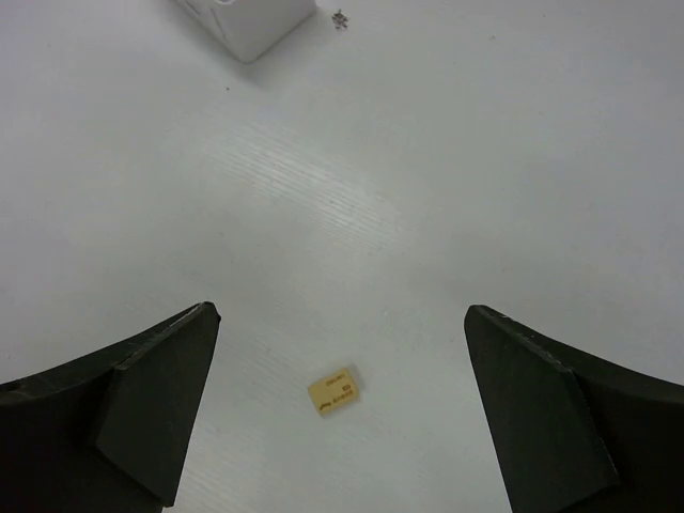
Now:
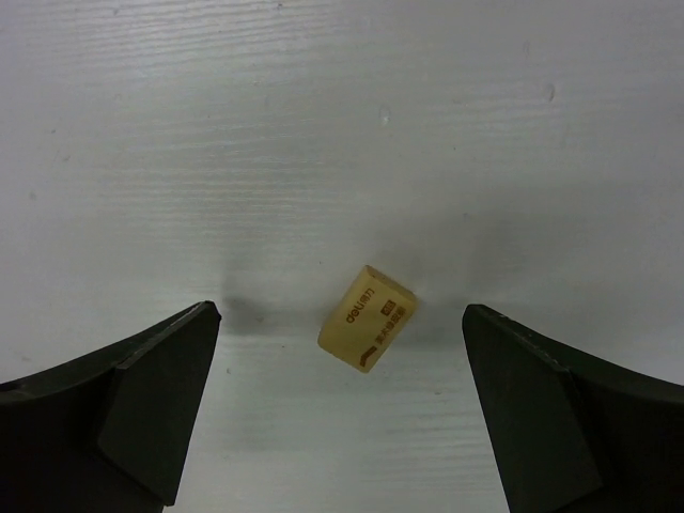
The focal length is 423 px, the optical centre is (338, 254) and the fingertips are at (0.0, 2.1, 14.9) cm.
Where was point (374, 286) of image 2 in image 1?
[346, 375]
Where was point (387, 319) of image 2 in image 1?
[343, 392]
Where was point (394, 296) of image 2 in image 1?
[351, 383]
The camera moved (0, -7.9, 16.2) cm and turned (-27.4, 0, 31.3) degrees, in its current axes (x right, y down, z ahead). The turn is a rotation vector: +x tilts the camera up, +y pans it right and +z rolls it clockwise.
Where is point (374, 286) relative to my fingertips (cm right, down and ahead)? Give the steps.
Match in image 1: (346, 375)
Lens distortion: small
Corrected for the turn = (346, 375) rotated by (27.4, 0, -31.3) degrees = (352, 157)
Disparity in y = 157 - 286 = -129 px
Pixels from centre = 157 - 254 = -97 px
Depth = (focal length * move down - pixels from centre * move ahead) / disparity = (423 * (-7.9) - (-97) * 16.2) / (-129) = (-3341.7 - (-1571.4)) / (-129) = -1770.3 / (-129) = 13.7 cm
Right of the camera = (x - centre x) * depth / focal length = (374 - 338) * 13.7 / 423 = 1.2 cm
Down from the camera = (y - centre y) * depth / focal length = (286 - 254) * 13.7 / 423 = 1.0 cm
From the fingertips = (right, down, depth) - fingertips = (1.2, 1.0, 13.7) - (0.0, 2.1, 14.9) = (1.2, -1.1, -1.2) cm
Between the fingers? maybe
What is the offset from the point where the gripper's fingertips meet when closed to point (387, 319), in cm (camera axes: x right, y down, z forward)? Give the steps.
Match in image 1: (343, 392)
Lens distortion: small
Corrected for the turn = (343, 392) rotated by (27.4, 0, -31.3) degrees = (358, 172)
Disparity in y = 172 - 319 = -147 px
Pixels from centre = 172 - 254 = -82 px
Depth = (focal length * move down - pixels from centre * move ahead) / disparity = (423 * (-7.9) - (-82) * 16.2) / (-147) = (-3341.7 - (-1328.4)) / (-147) = -2013.3 / (-147) = 13.7 cm
Right of the camera = (x - centre x) * depth / focal length = (387 - 338) * 13.7 / 423 = 1.6 cm
Down from the camera = (y - centre y) * depth / focal length = (319 - 254) * 13.7 / 423 = 2.1 cm
From the fingertips = (right, down, depth) - fingertips = (1.6, 2.1, 13.7) - (0.0, 2.1, 14.9) = (1.6, 0.0, -1.2) cm
Between the fingers? yes
